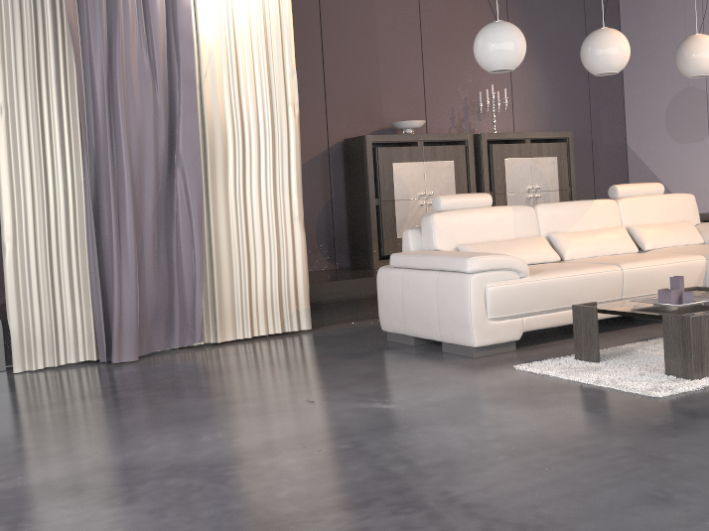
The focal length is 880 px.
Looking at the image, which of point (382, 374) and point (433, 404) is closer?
point (433, 404)

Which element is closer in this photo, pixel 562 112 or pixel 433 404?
pixel 433 404

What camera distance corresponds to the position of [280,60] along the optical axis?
226 inches

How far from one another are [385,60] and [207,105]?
2.47 meters

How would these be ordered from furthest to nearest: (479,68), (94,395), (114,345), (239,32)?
(479,68) → (239,32) → (114,345) → (94,395)

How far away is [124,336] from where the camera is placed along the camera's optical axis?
16.8 ft

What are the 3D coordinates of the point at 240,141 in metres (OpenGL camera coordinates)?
(-0.73, 0.80, -5.61)

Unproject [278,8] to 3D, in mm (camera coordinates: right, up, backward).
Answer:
(-500, 1691, -5711)

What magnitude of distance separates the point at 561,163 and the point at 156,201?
4168 mm

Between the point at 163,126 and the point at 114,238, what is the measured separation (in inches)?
29.2

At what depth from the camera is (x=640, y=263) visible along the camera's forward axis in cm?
513

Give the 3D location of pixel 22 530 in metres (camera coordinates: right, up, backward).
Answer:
(-0.92, -0.73, -2.48)

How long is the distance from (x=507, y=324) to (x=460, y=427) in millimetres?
1484

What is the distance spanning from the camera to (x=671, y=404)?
11.1ft

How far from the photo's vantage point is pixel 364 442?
3144 millimetres

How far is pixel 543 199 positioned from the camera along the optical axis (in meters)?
7.89

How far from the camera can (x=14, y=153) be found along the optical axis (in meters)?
4.97

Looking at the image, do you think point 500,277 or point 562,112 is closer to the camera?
point 500,277

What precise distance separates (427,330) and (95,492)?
2.46m

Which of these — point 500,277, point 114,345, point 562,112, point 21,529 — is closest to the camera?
point 21,529

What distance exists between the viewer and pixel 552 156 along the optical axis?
7933 millimetres

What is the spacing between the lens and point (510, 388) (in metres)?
3.84

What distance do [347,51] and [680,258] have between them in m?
3.35
